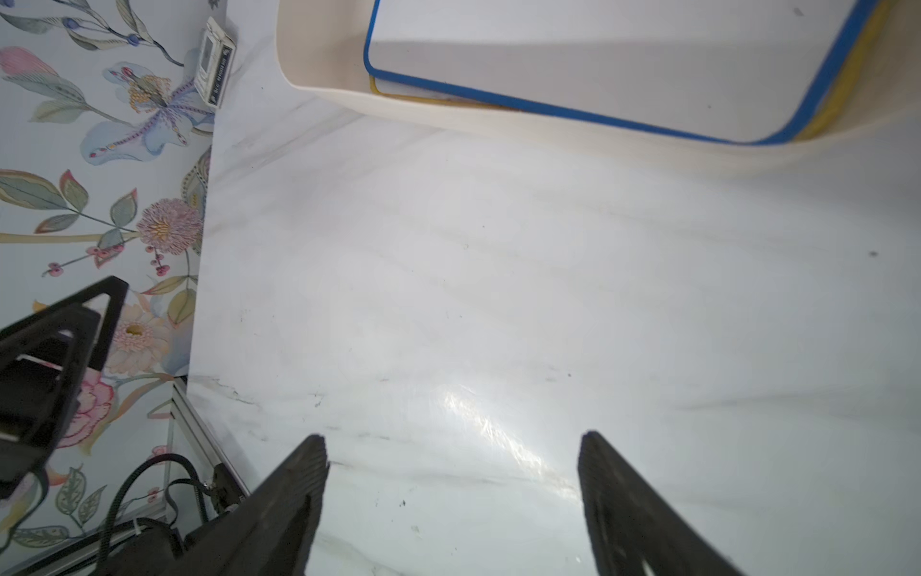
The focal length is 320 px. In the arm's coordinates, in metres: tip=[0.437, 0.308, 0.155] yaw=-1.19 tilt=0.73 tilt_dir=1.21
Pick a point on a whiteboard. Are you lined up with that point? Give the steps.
Whiteboard: at (702, 68)
Spot straight below the gripper: (571, 361)
Error right in the image ~ 0.069 m
Error up in the image ~ 0.156 m
Image right, in the arm's axes = (cos(yaw), sin(yaw)) = (cos(-1.19), sin(-1.19)) = (0.372, -0.928)
Image up, in the arm's axes = (-sin(yaw), cos(yaw)) = (0.928, 0.372)
Move = error right * image right + error up * image up = 0.069 * (0.372, -0.928) + 0.156 * (0.928, 0.372) = (0.170, -0.006) m
New position = tip + move = (0.437, 0.308) + (0.170, -0.006) = (0.607, 0.302) m
Length of the move = sqrt(0.170**2 + (-0.006)**2) = 0.170 m
Lined up (within 0.02 m)? 0.170 >= 0.02, so no
